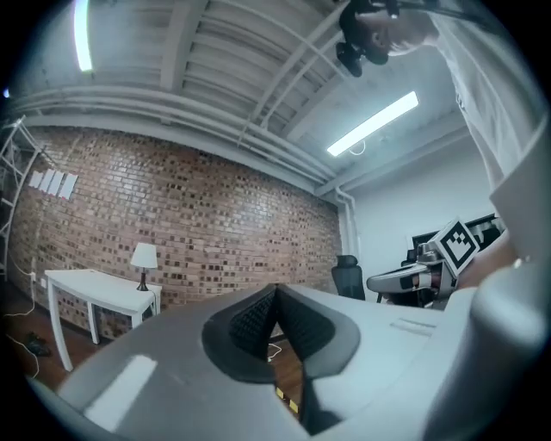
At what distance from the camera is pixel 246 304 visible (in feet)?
0.246

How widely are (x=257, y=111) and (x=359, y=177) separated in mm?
1995

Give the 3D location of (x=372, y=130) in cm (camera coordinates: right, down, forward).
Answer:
(107.3, -100.1, 108.1)

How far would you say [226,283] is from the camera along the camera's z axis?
1268mm

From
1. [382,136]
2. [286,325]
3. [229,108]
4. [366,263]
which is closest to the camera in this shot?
[286,325]

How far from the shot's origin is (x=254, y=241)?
1.580 meters

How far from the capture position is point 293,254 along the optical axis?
1868 mm

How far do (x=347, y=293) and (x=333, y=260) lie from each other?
3.369ft

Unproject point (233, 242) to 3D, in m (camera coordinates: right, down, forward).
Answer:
(-0.488, 0.260, 1.436)

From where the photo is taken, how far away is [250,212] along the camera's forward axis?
1.656 meters

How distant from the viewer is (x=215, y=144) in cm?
158.1

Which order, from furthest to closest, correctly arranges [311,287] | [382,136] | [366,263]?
[366,263]
[311,287]
[382,136]

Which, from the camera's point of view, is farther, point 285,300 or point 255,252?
point 255,252

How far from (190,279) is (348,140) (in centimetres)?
232.2

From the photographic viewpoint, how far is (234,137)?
1531 millimetres

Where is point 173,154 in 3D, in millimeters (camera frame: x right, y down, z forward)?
(-1250, -796, 1237)

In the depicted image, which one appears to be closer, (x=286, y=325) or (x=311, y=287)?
(x=286, y=325)

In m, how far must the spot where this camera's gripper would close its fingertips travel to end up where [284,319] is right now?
0.034

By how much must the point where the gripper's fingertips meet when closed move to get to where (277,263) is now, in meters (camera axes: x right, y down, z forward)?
(0.010, 0.538, 1.573)

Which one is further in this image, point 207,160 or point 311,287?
point 311,287

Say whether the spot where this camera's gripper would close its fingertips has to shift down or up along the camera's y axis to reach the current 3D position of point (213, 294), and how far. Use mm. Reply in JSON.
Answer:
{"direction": "down", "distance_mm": 717}

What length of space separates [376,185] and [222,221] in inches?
111.07

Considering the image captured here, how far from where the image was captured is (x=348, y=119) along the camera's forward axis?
151.0 cm

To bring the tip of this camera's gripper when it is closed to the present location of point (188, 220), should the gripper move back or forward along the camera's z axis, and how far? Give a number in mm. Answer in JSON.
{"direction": "forward", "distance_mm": 1103}

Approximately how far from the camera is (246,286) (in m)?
1.378

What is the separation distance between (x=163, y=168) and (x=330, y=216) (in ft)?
9.640

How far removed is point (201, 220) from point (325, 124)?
2.175 metres
